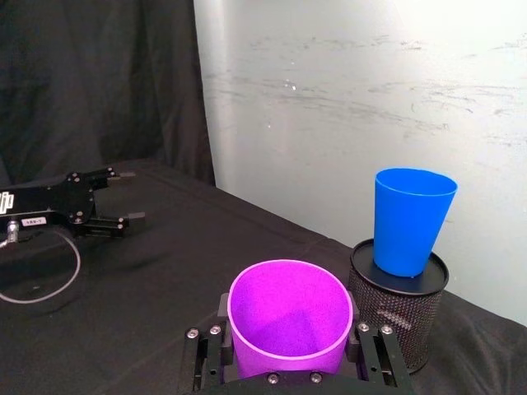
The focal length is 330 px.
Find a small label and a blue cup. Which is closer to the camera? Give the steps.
Small label: at (41, 220), depth ≈ 34.6 cm
Blue cup: at (414, 197), depth ≈ 24.0 cm
Comparison: 24.0 < 34.6
Answer: blue cup
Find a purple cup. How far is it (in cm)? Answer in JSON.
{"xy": [290, 309], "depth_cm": 16.4}
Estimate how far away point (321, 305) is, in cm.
15.7
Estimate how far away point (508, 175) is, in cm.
55.6
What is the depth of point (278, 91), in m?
0.853
